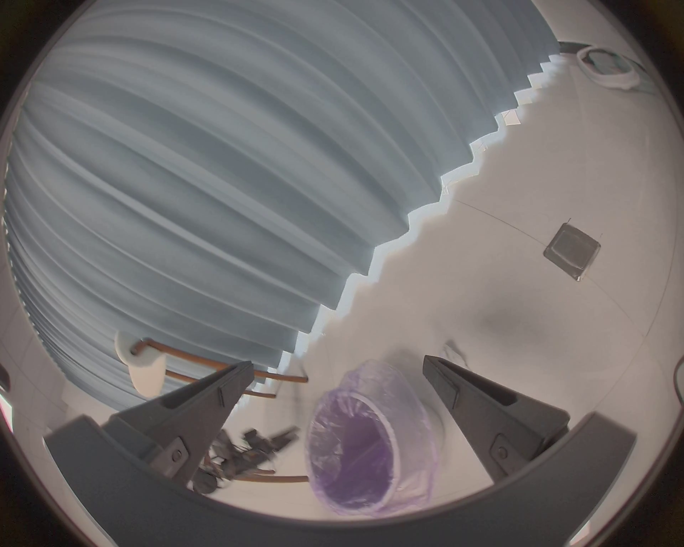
- Camera distance of the surface at x=456, y=119?
(a) 0.210 metres
(b) 0.450 metres
(c) 0.098 metres
- (b) 0.450 metres
- Tell me the distance from the camera to the surface at x=421, y=262.
(a) 0.905 metres
(b) 0.566 metres
(c) 0.354 metres
- (b) 0.566 metres
- What's the distance from my viewpoint to the surface at x=438, y=283?
(a) 0.781 metres
(b) 0.306 metres
(c) 1.247 metres
(d) 0.489 metres
- (d) 0.489 metres
